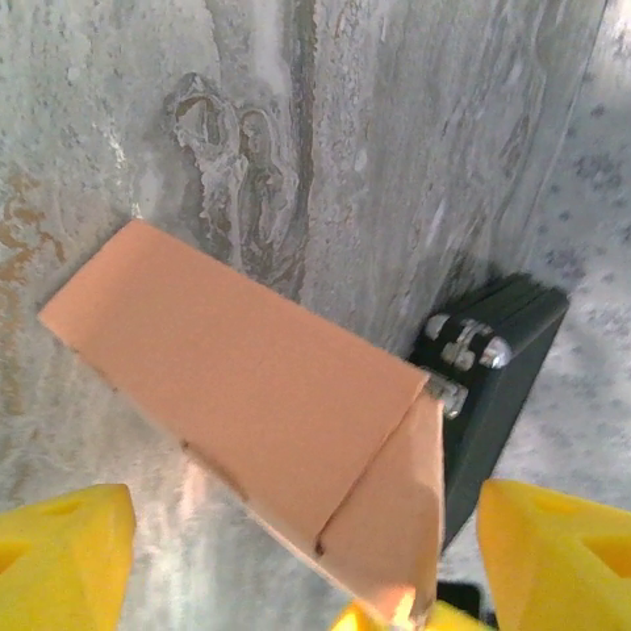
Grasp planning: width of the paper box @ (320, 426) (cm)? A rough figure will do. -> 4 cm
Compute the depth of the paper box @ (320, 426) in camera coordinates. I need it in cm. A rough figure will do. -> 12 cm
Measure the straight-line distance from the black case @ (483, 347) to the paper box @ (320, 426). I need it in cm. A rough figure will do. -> 28 cm
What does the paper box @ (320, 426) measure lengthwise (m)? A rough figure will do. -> 0.12 m
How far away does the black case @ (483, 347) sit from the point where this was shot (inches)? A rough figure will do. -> 14 in
